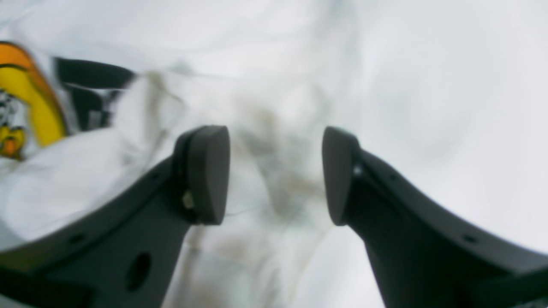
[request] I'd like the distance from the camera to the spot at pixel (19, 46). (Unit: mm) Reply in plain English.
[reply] It's roughly 191 mm from the lens.
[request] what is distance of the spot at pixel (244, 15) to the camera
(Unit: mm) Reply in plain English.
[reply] Around 188 mm.
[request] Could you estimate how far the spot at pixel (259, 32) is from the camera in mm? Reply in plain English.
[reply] The spot at pixel (259, 32) sits about 186 mm away.
